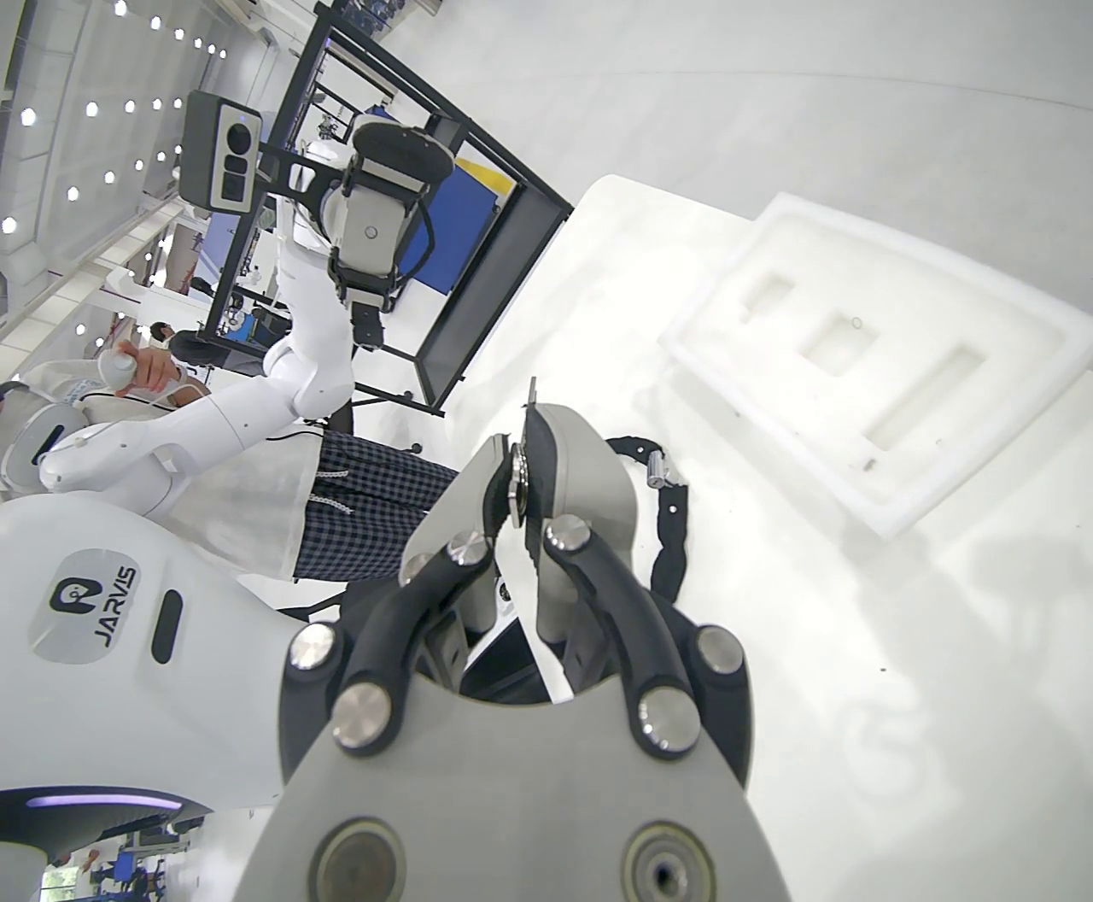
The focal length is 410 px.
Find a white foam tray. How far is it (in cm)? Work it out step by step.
Position in the image: (893, 361)
Edge pixels: (786, 449), (956, 253)
Span in pixels = √((956 - 786)² + (449 - 253)²) = 259 px
Real span ≈ 20.4 cm
Distance from the camera = focal length × real span / span in pixels = 410 × 20.4 / 259 = 32.3 cm
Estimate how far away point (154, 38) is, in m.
4.00
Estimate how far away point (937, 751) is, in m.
0.26
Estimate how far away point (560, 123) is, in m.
2.14
